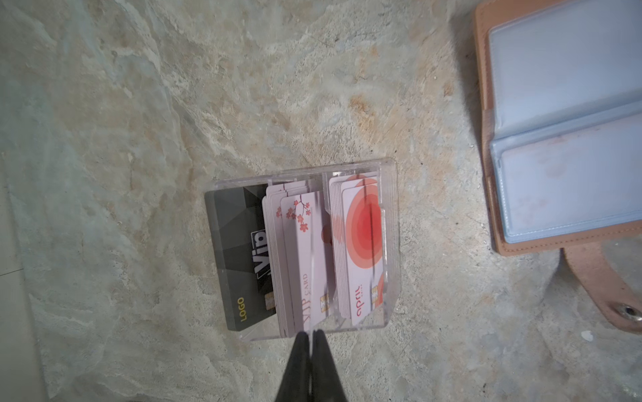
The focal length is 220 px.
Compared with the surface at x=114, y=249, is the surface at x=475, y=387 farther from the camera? No.
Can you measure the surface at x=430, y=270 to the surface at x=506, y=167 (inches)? 3.4
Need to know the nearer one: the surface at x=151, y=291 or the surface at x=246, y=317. surface at x=246, y=317
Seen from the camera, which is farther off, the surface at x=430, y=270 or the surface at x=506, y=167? surface at x=430, y=270
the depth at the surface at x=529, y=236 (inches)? 6.3
